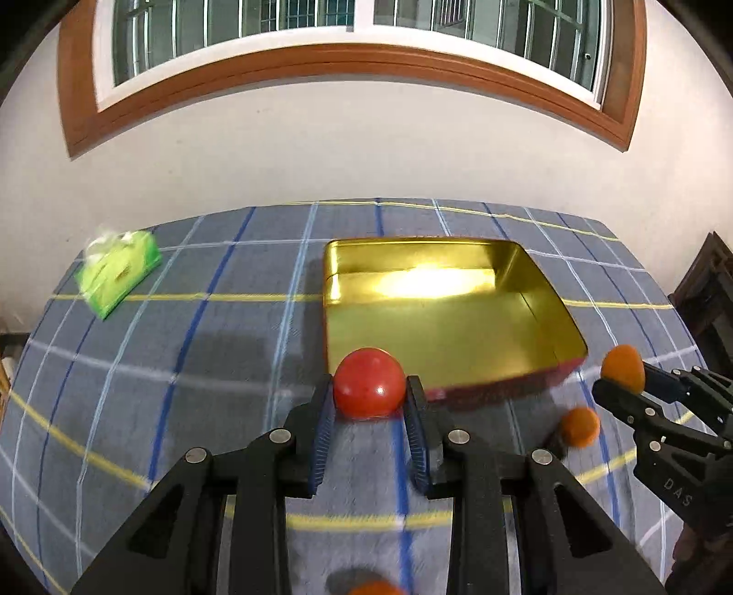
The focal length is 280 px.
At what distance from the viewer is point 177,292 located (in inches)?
11.64

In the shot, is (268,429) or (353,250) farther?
(353,250)

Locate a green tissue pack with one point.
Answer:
[119,275]

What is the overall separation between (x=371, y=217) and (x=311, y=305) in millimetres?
199

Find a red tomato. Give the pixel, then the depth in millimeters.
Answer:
(369, 382), 103 millimeters

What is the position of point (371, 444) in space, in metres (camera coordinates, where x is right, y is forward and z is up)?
(0.003, 0.198, -0.103)

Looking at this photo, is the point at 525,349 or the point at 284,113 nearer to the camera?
the point at 525,349

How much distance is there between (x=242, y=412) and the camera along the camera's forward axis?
20.7cm

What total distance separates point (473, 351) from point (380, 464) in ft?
0.458

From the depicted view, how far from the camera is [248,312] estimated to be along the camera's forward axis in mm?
281

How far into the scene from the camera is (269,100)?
404 millimetres

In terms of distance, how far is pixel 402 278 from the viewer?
1.045ft

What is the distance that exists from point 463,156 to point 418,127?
123mm

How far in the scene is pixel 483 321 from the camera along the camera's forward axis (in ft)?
0.932

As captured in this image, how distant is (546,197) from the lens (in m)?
0.600

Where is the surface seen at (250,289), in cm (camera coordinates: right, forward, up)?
(-13.5, 30.3, 2.3)

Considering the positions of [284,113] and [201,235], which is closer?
[201,235]

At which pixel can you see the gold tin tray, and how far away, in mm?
(440, 330), 274 mm

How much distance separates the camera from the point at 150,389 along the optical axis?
20.8 cm

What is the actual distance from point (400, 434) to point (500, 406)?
94mm
